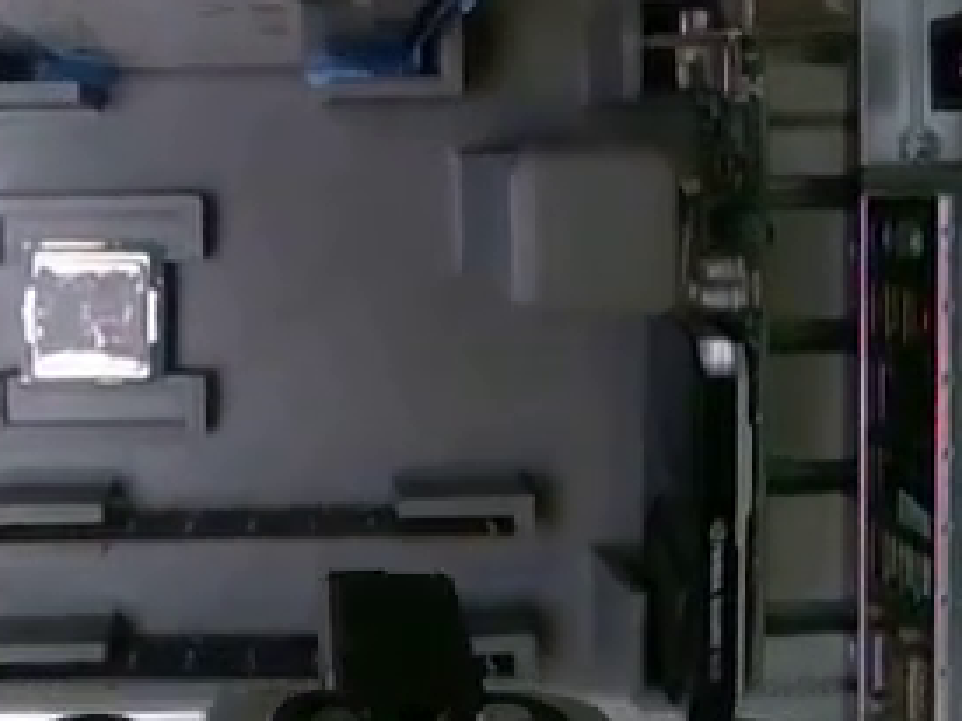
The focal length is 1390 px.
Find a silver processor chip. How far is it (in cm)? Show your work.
Pixel: (92, 313)
Endpoints: (22, 313), (162, 313)
Size in the image = 162 - 22 = 140 px
Physical size: about 3.6 cm
Depth = focal length * physical size / size in the image = 1390 * 3.6 / 140 = 35.7 cm
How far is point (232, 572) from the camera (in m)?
0.37
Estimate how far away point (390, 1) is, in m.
0.27
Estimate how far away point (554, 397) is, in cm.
37.2
